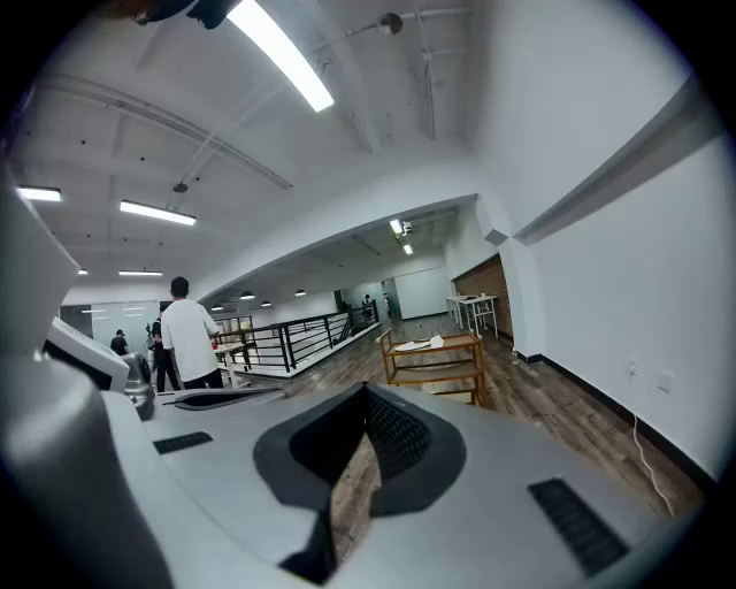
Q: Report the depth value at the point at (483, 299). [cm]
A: Roughly 283.3cm.
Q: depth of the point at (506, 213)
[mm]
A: Roughly 1534mm.
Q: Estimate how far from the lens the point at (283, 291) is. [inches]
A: Roughly 216.4in.
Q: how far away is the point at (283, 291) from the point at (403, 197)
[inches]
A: Roughly 191.2in.
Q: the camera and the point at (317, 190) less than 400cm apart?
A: Yes.
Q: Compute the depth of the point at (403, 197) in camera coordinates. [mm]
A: Roughly 2056mm.
